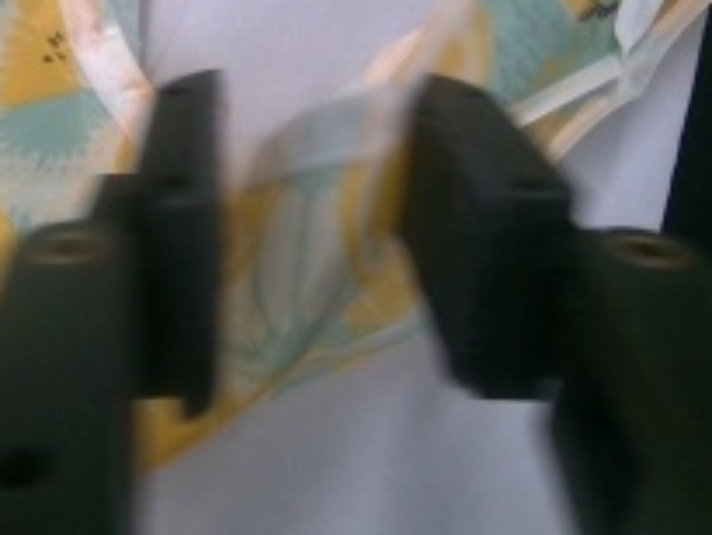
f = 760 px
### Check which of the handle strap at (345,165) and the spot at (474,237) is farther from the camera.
the handle strap at (345,165)

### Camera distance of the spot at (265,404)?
14.0 cm

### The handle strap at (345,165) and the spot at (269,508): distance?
6.4 cm

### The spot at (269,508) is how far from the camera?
13.8 cm

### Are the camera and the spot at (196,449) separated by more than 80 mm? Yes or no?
yes

